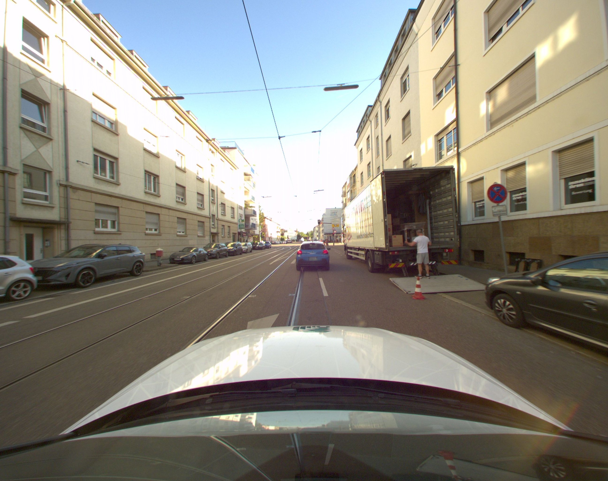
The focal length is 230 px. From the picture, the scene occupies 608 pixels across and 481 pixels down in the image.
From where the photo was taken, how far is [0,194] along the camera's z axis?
9314mm

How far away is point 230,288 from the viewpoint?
24.5 feet

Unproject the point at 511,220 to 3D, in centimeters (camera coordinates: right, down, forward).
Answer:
(736, -65, 825)

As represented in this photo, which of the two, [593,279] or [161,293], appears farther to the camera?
[161,293]

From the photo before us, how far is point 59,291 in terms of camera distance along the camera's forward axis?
8.23 m

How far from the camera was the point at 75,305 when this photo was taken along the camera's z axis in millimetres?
6024

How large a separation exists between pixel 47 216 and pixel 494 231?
66.1ft

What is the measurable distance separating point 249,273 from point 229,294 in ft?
14.9

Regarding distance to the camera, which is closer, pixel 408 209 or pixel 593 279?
pixel 593 279

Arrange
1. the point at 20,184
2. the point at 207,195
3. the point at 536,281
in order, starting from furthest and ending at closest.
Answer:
the point at 207,195, the point at 20,184, the point at 536,281

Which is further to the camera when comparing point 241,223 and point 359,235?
point 241,223

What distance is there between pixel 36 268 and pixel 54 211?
5.80m

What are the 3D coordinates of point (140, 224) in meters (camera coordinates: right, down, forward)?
(-12.61, -1.09, 17.13)

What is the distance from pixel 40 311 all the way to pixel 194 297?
3.42 meters

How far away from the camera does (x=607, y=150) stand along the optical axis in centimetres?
557

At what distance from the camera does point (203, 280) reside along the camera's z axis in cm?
950

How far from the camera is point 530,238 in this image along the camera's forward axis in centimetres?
752

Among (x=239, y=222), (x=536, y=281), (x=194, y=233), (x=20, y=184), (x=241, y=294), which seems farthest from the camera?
(x=239, y=222)

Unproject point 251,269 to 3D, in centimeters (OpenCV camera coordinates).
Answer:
(-320, 165, 1272)

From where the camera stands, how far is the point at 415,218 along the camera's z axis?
34.5 feet

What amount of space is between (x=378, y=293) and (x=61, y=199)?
1596cm

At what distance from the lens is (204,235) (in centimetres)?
2751

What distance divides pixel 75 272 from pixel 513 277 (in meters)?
13.1
